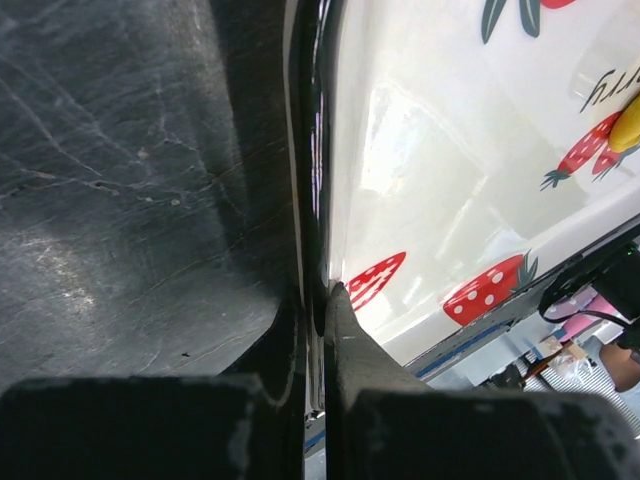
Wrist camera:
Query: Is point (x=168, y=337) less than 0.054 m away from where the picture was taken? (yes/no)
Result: no
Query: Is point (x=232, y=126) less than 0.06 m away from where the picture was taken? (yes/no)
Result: no
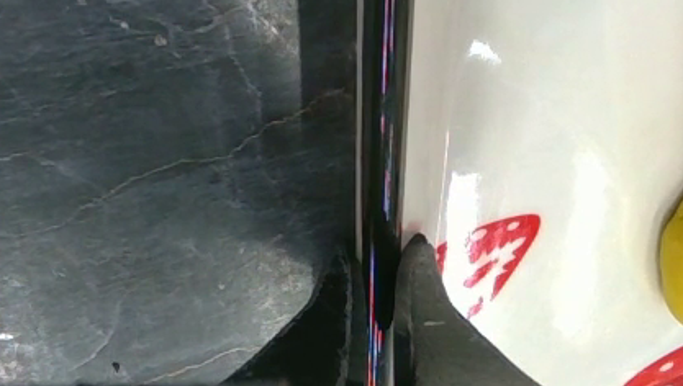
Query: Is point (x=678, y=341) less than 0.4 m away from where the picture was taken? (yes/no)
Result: yes
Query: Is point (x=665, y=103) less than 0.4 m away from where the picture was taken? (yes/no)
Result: yes
